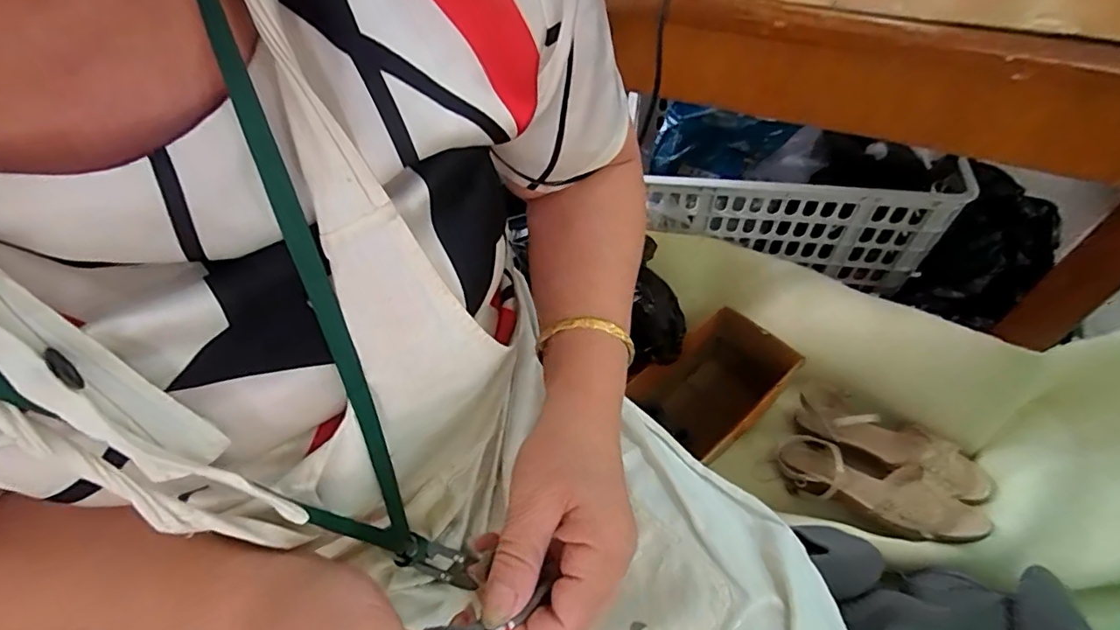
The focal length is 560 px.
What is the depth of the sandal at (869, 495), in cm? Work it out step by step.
Opposite edges: (775, 466), (992, 527)
Physical size ≈ 29.1 cm
Apparent size = √((992 − 775)² + (527 − 466)²) = 225 px
Depth = focal length × physical size ÷ apparent size = 560 × 29.1 ÷ 225 = 72.4 cm
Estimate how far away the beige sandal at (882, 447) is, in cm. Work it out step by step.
Opposite edges: (800, 402), (995, 487)
Physical size ≈ 29.7 cm
Apparent size = √((995 − 800)² + (487 − 402)²) = 213 px
Depth = focal length × physical size ÷ apparent size = 560 × 29.7 ÷ 213 = 78.1 cm
